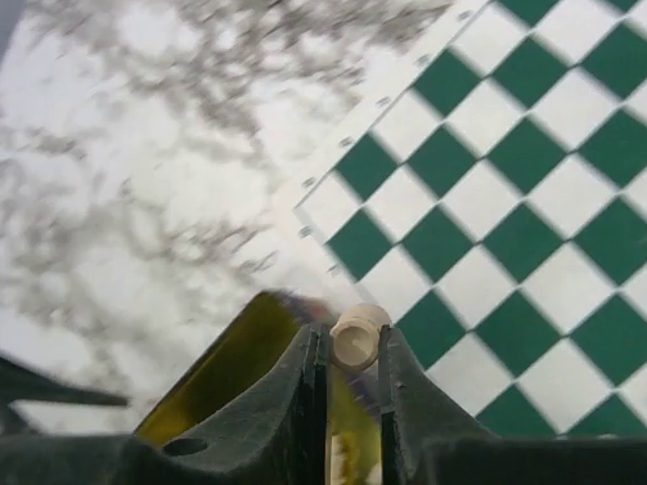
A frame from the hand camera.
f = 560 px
The estimated depth of the spot at (x=99, y=34) from the camera is 21.6 inches.
The actual distance between the spot at (x=504, y=273) and the spot at (x=416, y=282) is close to 2.1 inches.
The distance from the camera to the spot at (x=416, y=282) is 13.4 inches.
Of the spot at (x=318, y=206) and the spot at (x=582, y=191), the lower depth value goes to the spot at (x=582, y=191).
